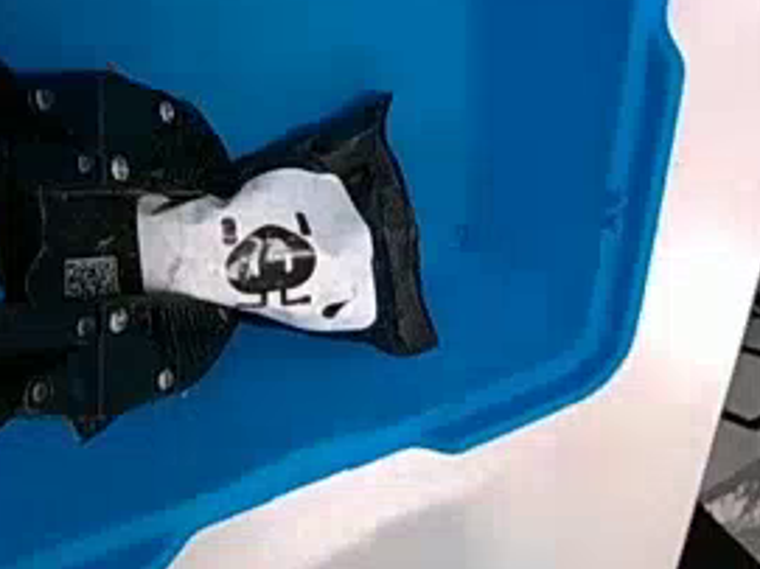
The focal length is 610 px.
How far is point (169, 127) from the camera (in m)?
0.148
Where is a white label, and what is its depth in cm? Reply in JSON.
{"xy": [321, 248], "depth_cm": 18.0}
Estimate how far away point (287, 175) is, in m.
0.177
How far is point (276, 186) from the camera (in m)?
0.174
